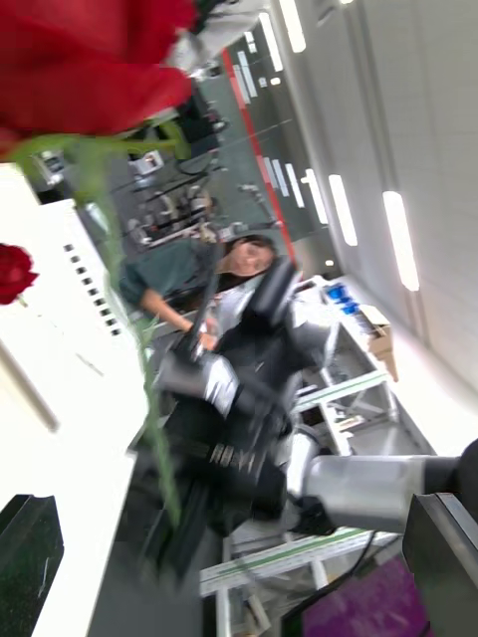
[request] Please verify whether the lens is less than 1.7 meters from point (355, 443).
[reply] no
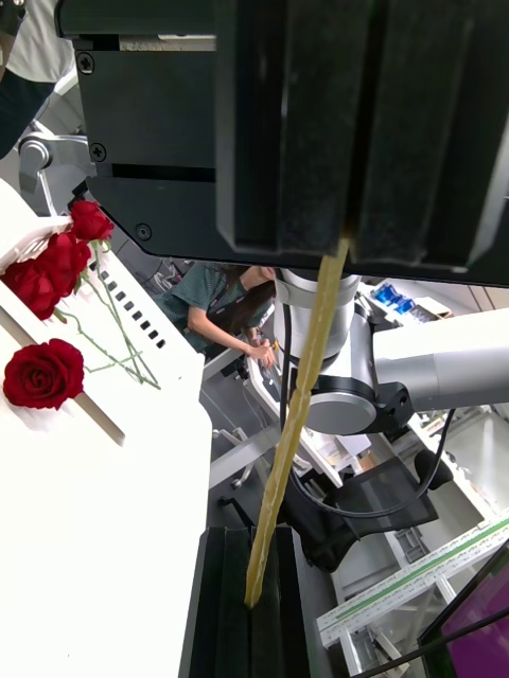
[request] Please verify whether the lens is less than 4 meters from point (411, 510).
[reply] yes
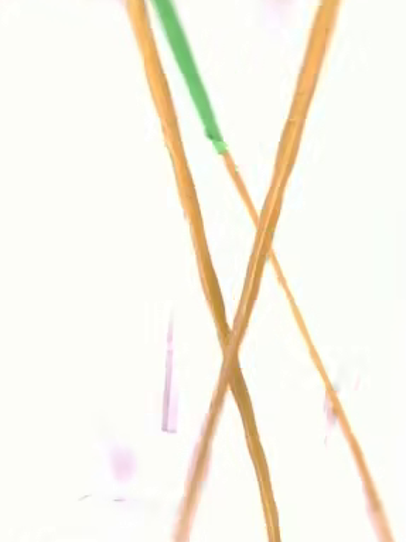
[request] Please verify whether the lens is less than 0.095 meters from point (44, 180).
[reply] no
